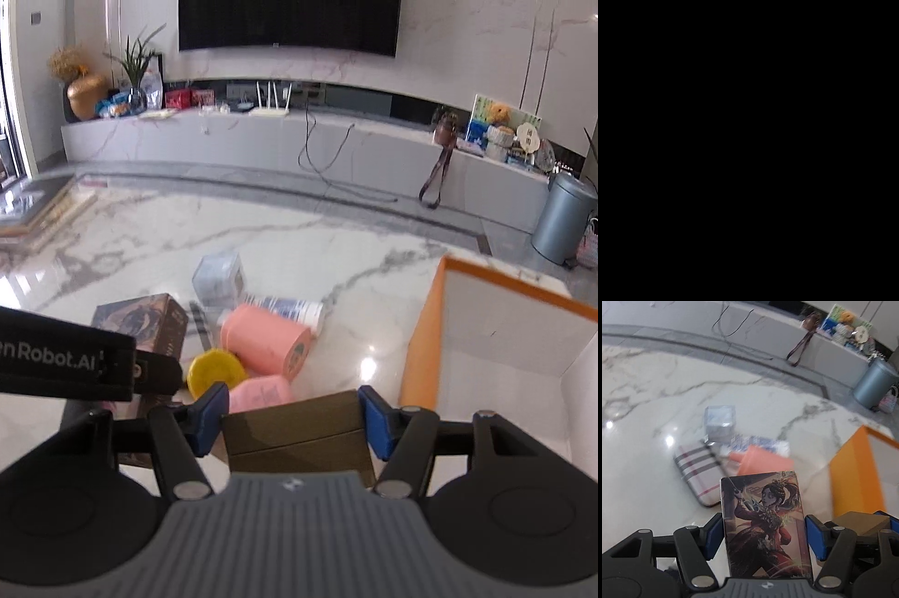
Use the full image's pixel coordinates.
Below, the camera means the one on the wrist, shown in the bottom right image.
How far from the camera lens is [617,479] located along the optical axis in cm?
27.5

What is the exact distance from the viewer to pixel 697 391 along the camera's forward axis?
0.445 metres

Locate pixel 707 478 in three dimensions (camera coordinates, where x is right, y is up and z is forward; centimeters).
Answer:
(-6.1, -4.0, 29.7)

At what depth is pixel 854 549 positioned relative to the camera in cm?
7.5

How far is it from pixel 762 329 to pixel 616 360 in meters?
1.311

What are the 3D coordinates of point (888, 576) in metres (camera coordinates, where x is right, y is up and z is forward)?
(0.044, -0.040, 0.050)

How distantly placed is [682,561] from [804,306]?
1991mm

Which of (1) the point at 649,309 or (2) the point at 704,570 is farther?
(1) the point at 649,309

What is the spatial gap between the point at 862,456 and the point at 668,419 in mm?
338

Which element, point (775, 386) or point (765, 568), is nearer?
point (765, 568)

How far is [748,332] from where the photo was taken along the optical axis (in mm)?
1508

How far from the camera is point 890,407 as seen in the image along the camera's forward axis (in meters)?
1.656

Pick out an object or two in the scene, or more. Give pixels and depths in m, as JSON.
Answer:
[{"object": "striped flat case", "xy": [699, 474], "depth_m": 0.298}, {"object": "marble floor", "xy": [621, 436], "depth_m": 0.321}, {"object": "illustrated card box", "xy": [764, 526], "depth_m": 0.135}]

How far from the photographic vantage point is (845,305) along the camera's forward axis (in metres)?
1.406

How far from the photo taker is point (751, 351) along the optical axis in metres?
1.587

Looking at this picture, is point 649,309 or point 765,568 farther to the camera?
point 649,309

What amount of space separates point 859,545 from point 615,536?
27.6 cm

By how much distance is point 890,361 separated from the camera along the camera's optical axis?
168.9 cm
